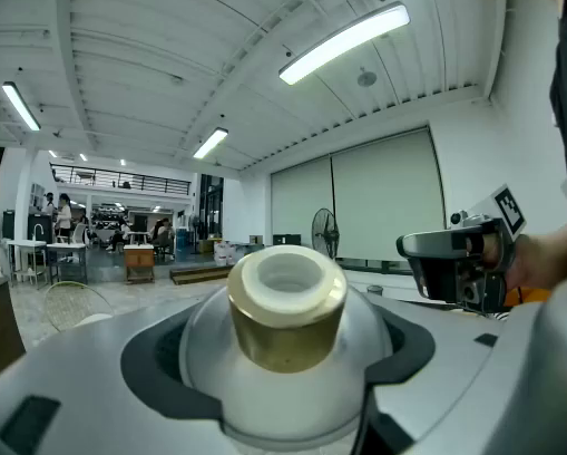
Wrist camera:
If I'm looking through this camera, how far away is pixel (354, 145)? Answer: 2686 millimeters
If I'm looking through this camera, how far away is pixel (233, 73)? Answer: 1391 millimeters
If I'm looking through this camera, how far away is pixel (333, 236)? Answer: 2344 millimeters
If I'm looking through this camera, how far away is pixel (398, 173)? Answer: 2268 millimeters
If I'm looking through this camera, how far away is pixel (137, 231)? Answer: 3914 millimeters
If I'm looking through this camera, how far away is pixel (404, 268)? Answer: 2429 millimeters
